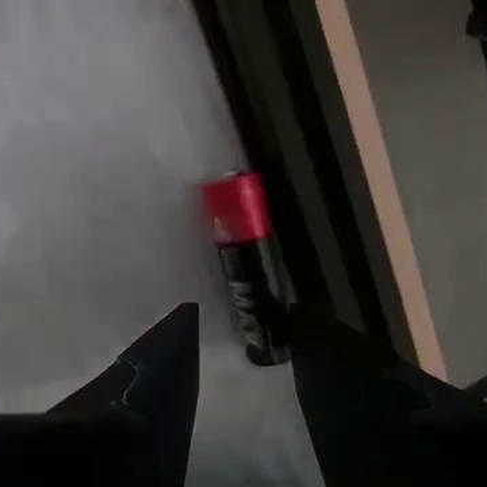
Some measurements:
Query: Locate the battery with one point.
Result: column 245, row 282
